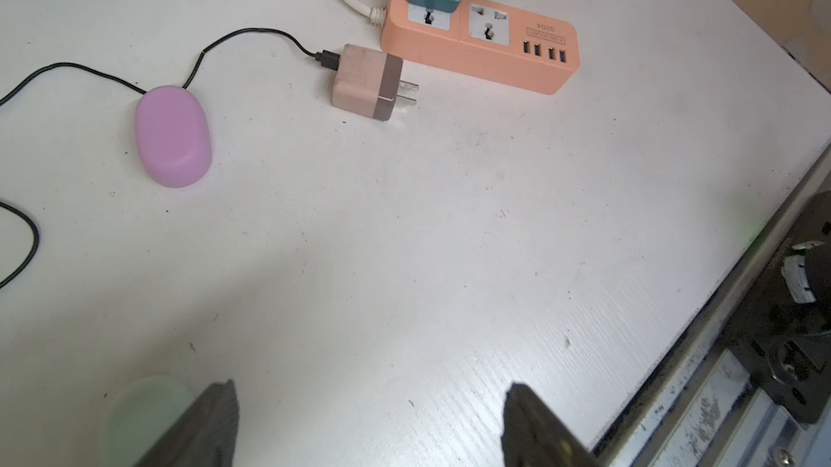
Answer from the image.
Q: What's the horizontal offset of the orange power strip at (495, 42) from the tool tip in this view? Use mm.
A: 98 millimeters to the right
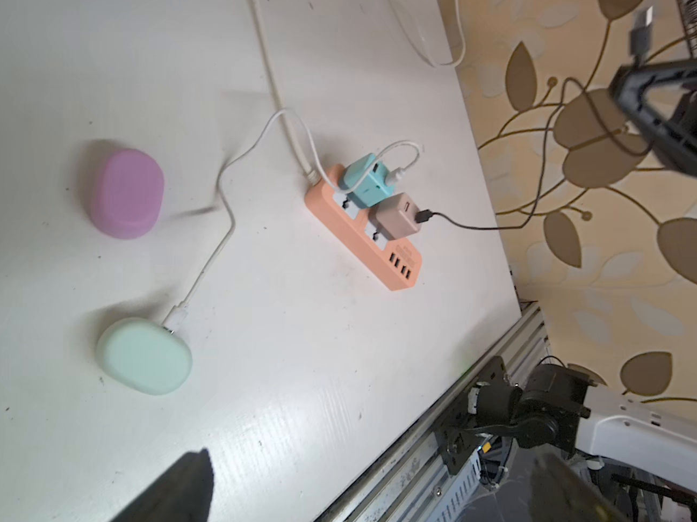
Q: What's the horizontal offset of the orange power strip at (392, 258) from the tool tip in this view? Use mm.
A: 25 millimeters to the right
